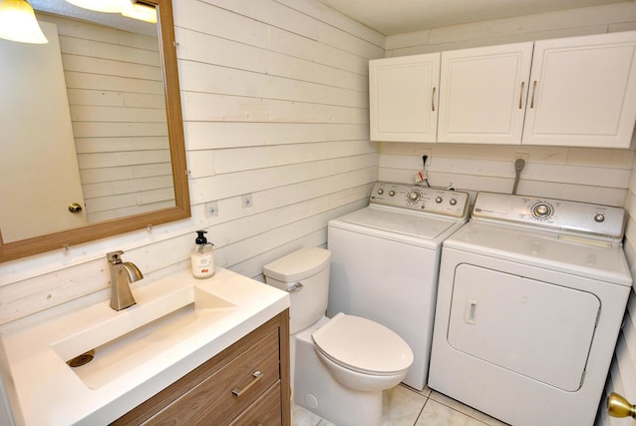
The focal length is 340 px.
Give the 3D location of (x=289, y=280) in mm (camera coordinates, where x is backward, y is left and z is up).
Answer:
(-1707, 142, -341)

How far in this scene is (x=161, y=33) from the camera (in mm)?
1223

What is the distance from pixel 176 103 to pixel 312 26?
997mm

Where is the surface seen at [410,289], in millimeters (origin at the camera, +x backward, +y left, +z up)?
(-1941, -528, -439)

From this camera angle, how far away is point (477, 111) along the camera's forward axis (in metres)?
2.00

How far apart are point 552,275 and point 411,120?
1.22 m

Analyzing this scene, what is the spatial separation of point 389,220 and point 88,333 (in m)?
1.69

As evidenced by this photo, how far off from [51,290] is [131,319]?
25 centimetres

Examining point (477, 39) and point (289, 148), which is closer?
point (289, 148)

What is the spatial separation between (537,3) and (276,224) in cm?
188

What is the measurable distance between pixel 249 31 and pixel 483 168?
171cm

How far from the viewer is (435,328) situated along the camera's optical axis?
1952mm

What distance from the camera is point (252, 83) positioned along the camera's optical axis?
5.24ft

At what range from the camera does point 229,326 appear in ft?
3.47

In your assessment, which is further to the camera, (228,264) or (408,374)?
(408,374)

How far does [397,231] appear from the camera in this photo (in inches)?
78.7

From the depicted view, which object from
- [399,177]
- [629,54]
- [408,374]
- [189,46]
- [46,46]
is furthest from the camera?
[399,177]

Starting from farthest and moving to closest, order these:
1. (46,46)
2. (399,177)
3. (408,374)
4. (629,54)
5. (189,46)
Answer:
1. (399,177)
2. (408,374)
3. (629,54)
4. (189,46)
5. (46,46)

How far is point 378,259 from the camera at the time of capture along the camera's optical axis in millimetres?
2032

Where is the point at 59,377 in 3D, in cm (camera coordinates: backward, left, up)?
(-86, 65, -41)

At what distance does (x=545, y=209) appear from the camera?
200 centimetres

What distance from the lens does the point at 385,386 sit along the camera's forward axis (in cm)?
158

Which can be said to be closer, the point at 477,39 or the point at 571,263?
the point at 571,263
